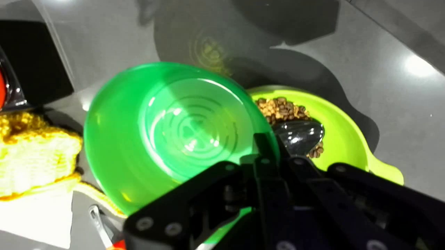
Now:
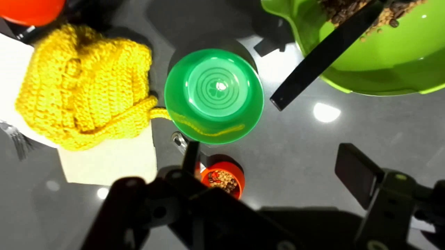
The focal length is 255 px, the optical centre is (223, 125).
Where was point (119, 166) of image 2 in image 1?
[34, 221]
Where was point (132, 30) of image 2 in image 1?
[71, 117]
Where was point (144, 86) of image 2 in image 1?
[70, 166]
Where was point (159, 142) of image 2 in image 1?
[76, 210]
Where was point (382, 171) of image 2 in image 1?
on the gripper
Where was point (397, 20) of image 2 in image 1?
hidden
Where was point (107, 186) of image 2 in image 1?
[18, 235]
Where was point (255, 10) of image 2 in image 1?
hidden
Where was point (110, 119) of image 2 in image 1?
[29, 190]
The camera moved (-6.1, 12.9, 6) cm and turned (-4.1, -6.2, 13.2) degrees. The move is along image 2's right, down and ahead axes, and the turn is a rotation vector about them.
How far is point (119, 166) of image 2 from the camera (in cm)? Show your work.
Same point in image 1: (34, 221)
Lens distortion: small
With the camera's turn undone = (34, 221) rotated by (4.1, 6.2, -13.2) degrees = (100, 229)
Shift in y = 229 − 166 = 63 px
Pixels from centre = 229 − 125 = 104 px
Depth = (focal length × move down − pixels from centre × move ahead) ÷ shift = (255 × 12.9 − 104 × 6) ÷ 63 = (3289.5 − 624) ÷ 63 = 2665.5 ÷ 63 = 42.3 cm
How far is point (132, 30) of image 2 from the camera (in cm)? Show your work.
Same point in image 1: (71, 117)
Lens distortion: small
With the camera's turn undone = (71, 117) rotated by (4.1, 6.2, -13.2) degrees = (106, 130)
Shift in y = 130 − 30 = 100 px
Pixels from centre = 130 − 125 = 5 px
Depth = (focal length × move down − pixels from centre × move ahead) ÷ shift = (255 × 12.9 − 5 × 6) ÷ 100 = (3289.5 − 30) ÷ 100 = 3259.5 ÷ 100 = 32.6 cm
